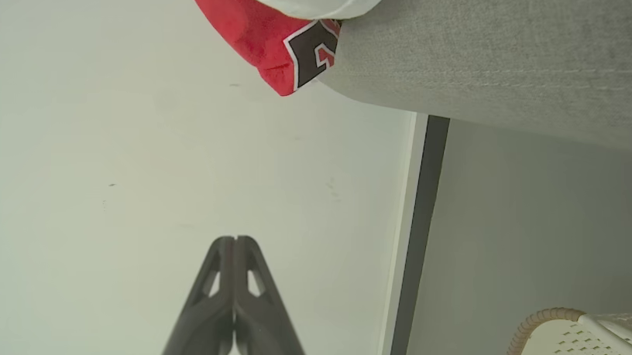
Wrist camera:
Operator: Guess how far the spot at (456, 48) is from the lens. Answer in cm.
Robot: 21.9 cm
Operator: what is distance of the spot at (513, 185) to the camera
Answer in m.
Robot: 0.604 m
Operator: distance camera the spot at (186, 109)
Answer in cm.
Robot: 58.9 cm
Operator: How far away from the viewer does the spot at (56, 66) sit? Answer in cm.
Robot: 51.8 cm
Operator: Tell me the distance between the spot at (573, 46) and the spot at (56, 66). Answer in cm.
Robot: 60.3 cm
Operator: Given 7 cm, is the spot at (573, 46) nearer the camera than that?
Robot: no
